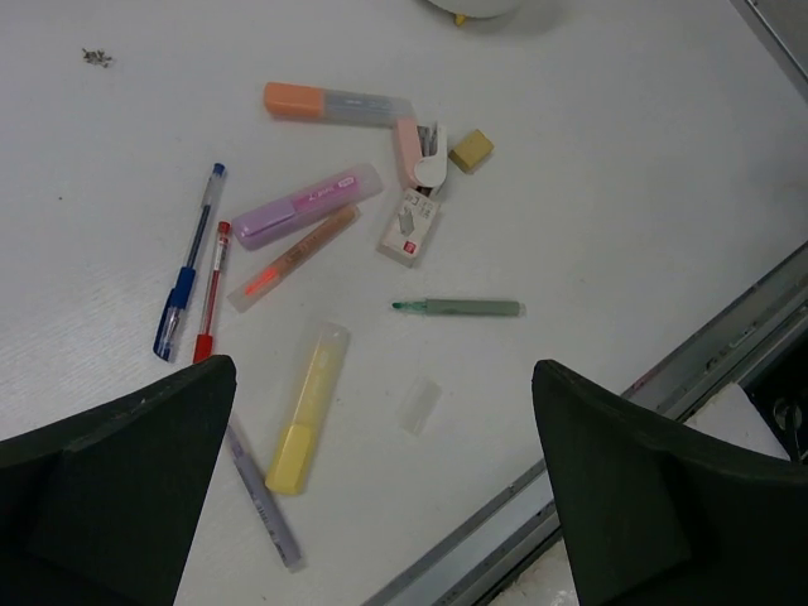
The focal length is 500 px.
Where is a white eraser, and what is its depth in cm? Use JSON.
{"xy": [408, 230], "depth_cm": 37.4}
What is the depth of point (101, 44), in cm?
37.3
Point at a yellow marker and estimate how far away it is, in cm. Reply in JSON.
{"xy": [296, 447], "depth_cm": 32.0}
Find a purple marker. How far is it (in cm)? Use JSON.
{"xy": [256, 227], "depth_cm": 35.1}
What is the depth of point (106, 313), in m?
0.328
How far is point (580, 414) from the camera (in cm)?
11.0
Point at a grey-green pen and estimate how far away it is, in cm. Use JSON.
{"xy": [431, 306], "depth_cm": 37.4}
